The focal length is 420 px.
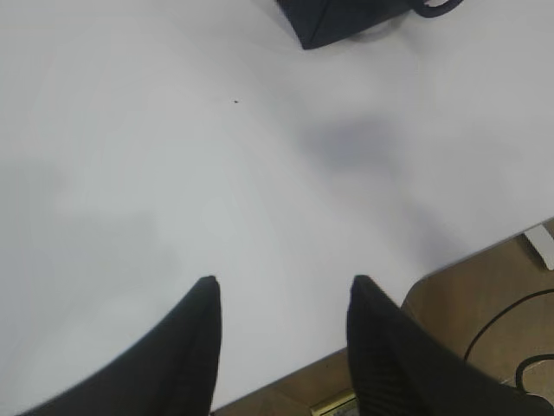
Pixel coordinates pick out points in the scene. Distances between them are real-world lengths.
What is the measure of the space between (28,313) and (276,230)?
23.3cm

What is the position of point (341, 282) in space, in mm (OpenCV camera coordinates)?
(60, 83, 401)

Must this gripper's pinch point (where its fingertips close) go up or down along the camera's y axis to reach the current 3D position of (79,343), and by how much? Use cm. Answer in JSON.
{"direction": "down", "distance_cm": 9.4}

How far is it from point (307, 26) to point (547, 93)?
0.962ft

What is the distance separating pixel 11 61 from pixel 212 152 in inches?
10.53

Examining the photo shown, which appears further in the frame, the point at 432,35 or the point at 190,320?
the point at 432,35

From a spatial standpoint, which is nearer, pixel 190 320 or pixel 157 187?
pixel 190 320

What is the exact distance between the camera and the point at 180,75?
501mm

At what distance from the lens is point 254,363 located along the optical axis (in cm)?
36.8

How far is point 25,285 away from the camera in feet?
1.284

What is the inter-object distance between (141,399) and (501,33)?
2.023ft

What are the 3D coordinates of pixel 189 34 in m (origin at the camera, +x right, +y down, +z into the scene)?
(-0.109, -0.197, 0.529)

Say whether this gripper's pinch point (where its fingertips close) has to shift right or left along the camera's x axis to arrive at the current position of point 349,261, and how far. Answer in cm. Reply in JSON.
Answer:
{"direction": "right", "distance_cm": 6.7}

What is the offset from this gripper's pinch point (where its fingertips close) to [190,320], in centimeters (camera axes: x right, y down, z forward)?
(-2.1, -0.8, -2.9)

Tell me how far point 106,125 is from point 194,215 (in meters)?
0.148

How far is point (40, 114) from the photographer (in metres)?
0.471

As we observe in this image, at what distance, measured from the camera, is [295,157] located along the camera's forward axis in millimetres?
459

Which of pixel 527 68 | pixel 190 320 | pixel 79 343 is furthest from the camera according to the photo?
pixel 527 68

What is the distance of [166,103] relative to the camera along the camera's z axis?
19.03 inches

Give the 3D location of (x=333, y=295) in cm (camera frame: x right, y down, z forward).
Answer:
(5.2, 9.4, 39.5)

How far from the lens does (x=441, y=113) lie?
1.604 ft

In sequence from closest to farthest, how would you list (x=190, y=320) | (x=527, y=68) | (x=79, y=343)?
1. (x=190, y=320)
2. (x=79, y=343)
3. (x=527, y=68)

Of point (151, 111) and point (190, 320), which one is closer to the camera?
point (190, 320)

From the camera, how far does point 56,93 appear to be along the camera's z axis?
48.4cm

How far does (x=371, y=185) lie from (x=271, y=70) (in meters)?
0.185

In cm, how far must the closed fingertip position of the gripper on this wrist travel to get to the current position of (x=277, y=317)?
27.6

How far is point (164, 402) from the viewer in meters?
0.066
